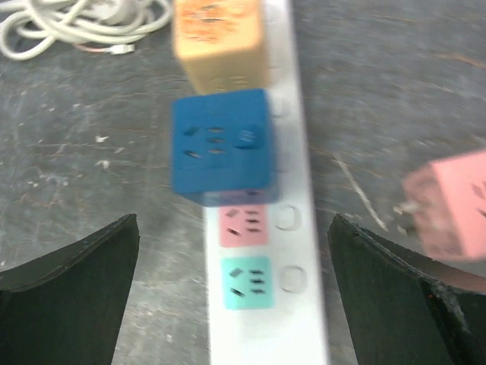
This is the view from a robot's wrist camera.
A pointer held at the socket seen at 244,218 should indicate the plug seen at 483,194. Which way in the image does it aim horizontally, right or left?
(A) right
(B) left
(A)
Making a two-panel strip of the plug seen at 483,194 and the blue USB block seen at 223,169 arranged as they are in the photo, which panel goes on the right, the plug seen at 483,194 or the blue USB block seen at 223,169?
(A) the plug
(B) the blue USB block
(A)
